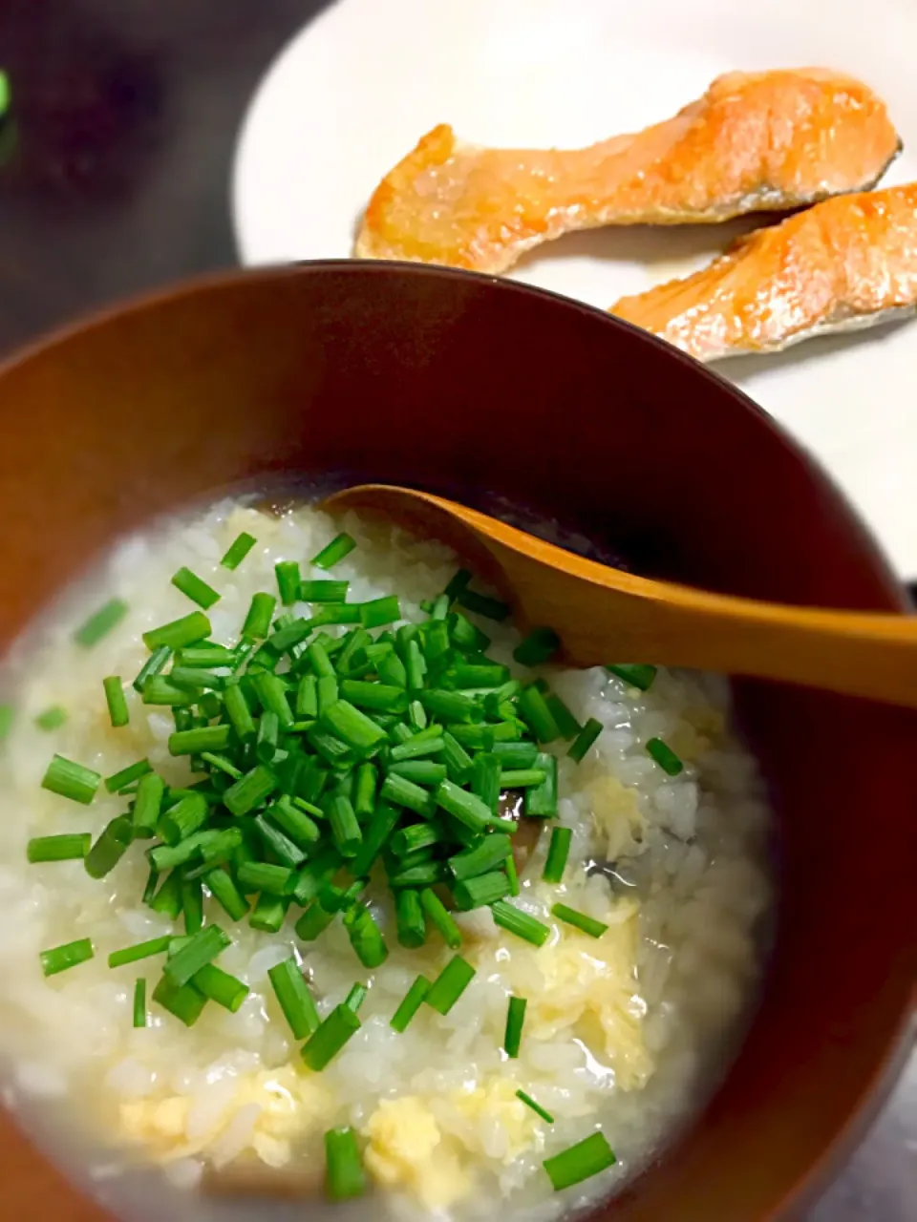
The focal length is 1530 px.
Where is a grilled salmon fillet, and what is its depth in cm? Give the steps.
Position in the image: (634, 171)
Opposite edges: (363, 226), (887, 120)
Size in pixels = √((887 − 363)² + (226 − 120)²) = 535 px
Physical size ≈ 11.0 cm
Distance = focal length × physical size / size in pixels = 1530 × 11.0 / 535 = 31.5 cm
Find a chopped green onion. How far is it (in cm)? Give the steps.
Position in the image: (295, 998)
Opposite edges: (280, 963), (309, 1035)
Size in pixels = √((309 − 280)² + (1035 − 963)²) = 78 px
Physical size ≈ 1.2 cm
Distance = focal length × physical size / size in pixels = 1530 × 1.2 / 78 = 23.5 cm
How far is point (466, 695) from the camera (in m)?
0.252
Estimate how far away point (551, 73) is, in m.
0.344
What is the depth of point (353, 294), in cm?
25.9
